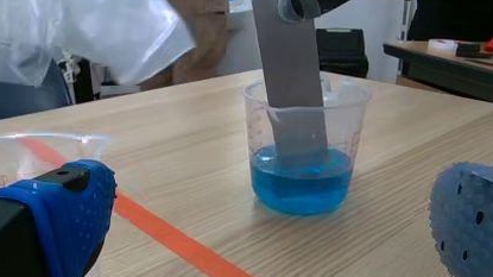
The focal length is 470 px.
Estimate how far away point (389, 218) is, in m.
0.352
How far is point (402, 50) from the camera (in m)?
1.069
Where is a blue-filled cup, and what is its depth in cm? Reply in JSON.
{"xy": [302, 148], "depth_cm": 32.3}
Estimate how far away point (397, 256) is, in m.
0.305
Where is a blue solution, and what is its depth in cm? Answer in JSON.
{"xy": [304, 189], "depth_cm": 33.9}
